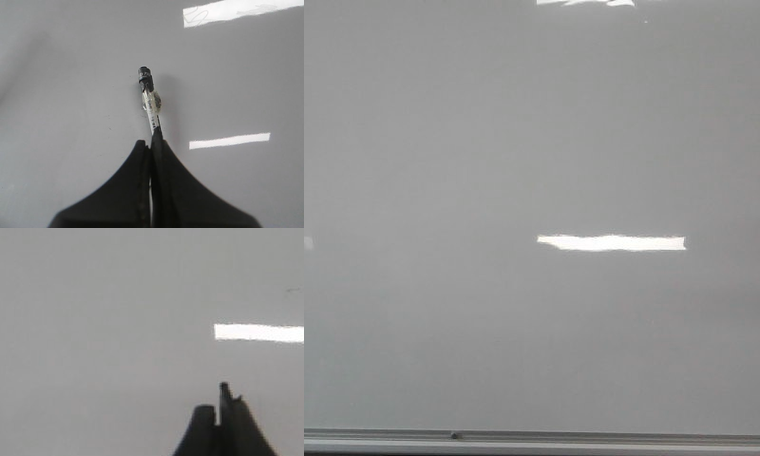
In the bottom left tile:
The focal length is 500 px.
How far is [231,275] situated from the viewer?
0.331m

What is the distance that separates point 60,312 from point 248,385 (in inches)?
5.44

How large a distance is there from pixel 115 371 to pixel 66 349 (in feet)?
0.121

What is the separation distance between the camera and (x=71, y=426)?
0.349 metres

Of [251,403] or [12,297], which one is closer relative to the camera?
[251,403]

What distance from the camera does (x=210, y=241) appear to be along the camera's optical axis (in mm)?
336

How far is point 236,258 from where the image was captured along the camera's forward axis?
331 mm

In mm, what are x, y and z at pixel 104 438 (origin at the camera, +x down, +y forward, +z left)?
(63, 343, 30)

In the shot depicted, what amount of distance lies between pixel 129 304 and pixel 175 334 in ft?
0.125

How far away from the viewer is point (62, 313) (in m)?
0.354

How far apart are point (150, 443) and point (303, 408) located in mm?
103

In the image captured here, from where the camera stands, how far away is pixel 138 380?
340mm

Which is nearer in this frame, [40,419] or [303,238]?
[303,238]

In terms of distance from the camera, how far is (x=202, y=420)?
0.347 ft

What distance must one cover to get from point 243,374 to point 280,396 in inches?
1.08

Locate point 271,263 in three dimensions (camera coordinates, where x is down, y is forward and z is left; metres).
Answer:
(-0.052, 0.326, -0.080)

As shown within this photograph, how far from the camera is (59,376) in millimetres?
352

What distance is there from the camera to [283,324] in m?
0.322

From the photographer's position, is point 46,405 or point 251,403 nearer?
point 251,403

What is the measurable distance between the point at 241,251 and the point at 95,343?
4.64 inches

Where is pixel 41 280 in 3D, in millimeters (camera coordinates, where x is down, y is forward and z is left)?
(-43, 359, 76)
